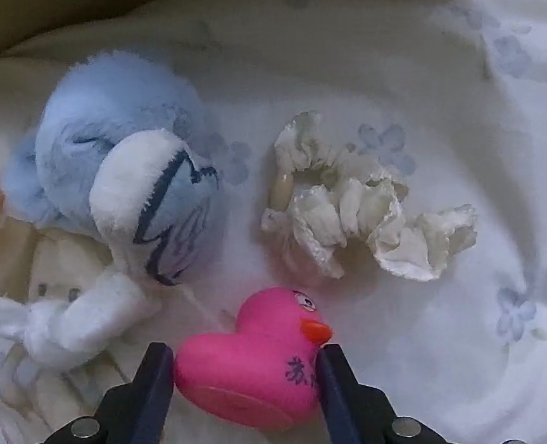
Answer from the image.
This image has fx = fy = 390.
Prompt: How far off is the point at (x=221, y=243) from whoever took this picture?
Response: roughly 14.0 centimeters

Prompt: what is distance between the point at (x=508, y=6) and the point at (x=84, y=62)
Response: roughly 15.7 centimeters

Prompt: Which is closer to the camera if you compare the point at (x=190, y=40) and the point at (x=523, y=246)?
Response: the point at (x=523, y=246)

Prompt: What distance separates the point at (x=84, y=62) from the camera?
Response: roughly 10.3 centimeters

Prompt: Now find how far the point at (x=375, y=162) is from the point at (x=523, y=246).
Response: roughly 6.1 centimeters

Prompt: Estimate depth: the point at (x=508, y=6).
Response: roughly 11.7 centimeters

